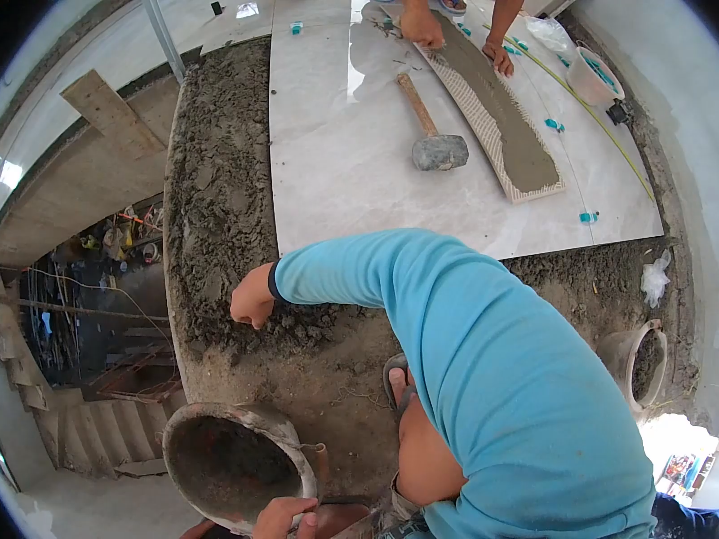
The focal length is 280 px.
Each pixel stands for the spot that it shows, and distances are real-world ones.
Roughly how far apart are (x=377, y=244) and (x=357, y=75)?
537mm

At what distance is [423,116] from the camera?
518 mm

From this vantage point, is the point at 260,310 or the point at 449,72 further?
the point at 449,72

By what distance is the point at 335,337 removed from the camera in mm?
543

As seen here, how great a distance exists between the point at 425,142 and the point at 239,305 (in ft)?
1.45

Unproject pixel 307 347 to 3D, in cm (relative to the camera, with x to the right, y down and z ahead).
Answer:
(-10.7, 15.8, 54.4)

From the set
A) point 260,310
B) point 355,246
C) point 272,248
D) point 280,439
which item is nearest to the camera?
point 355,246

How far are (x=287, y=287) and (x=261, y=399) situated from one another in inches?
13.16

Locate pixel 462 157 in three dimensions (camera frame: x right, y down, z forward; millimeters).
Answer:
(198, -224, 487)

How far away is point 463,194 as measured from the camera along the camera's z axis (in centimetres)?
54.4

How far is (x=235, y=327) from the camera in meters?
0.53

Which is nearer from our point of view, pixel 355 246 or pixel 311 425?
pixel 355 246

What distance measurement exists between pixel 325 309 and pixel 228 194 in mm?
316

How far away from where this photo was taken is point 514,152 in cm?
54.0

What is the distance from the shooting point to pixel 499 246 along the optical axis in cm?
53.4

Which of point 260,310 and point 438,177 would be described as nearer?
point 260,310

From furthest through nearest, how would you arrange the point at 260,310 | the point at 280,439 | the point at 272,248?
1. the point at 272,248
2. the point at 260,310
3. the point at 280,439

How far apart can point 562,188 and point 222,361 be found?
927mm

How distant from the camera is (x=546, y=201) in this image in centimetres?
54.4

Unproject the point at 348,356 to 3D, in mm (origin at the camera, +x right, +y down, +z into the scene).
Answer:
(-23, 176, 544)

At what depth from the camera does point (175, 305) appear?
1.754ft

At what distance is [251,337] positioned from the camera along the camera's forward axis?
53.7cm

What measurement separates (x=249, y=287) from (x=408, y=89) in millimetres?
542
